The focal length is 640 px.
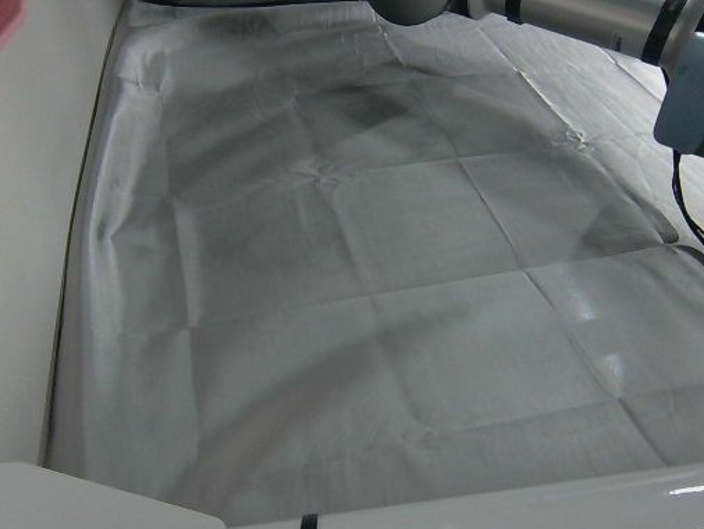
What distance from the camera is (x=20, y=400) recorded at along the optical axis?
1.572 feet

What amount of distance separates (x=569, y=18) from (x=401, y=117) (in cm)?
24.5

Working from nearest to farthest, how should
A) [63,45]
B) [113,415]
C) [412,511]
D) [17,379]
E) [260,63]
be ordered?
[412,511]
[17,379]
[113,415]
[63,45]
[260,63]

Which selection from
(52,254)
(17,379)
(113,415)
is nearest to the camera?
(17,379)

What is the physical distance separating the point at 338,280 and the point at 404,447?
201mm

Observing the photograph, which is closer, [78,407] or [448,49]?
[78,407]

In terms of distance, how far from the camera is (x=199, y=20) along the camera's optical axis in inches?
41.48

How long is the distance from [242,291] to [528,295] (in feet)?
0.962

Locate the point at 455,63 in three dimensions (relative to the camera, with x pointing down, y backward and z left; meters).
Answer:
(-0.320, -1.035, -0.165)

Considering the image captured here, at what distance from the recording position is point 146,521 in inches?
12.16

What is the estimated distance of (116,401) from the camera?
1.784ft

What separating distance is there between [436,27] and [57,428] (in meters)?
0.907

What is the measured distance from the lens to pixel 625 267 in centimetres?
70.4

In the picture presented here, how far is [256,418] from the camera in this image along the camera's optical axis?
1.786 feet

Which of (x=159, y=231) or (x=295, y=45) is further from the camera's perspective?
(x=295, y=45)

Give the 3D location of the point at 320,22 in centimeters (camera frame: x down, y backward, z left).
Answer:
(-42.1, -112.8, 5.5)

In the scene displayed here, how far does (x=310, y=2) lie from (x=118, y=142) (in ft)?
1.899

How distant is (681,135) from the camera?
66.1 cm

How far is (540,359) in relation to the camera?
0.607 m

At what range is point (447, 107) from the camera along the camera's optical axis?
0.931 m

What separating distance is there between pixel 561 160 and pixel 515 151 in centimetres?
6.0

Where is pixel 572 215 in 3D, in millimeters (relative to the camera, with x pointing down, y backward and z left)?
(-58, -766, -260)
